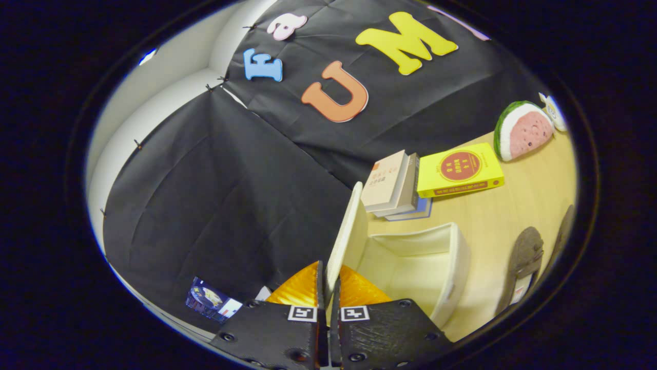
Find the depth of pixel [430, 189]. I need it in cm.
42.9 cm
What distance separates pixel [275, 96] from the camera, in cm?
85.1 cm
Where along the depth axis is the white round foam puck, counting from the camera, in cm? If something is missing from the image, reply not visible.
not visible
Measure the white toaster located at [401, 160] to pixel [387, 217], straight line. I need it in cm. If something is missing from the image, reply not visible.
not visible
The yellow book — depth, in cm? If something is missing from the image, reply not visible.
38.8 cm
